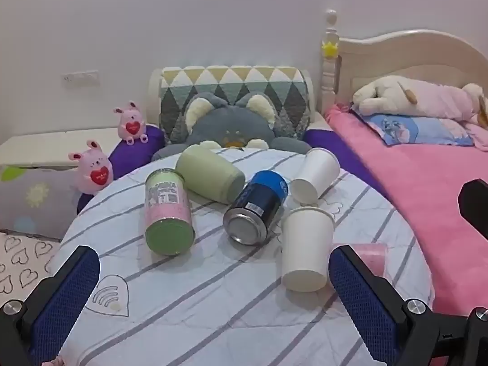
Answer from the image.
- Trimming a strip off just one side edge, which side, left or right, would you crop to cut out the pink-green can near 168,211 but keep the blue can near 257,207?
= left
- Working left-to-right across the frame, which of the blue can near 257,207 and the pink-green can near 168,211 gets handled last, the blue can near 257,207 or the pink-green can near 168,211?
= the blue can
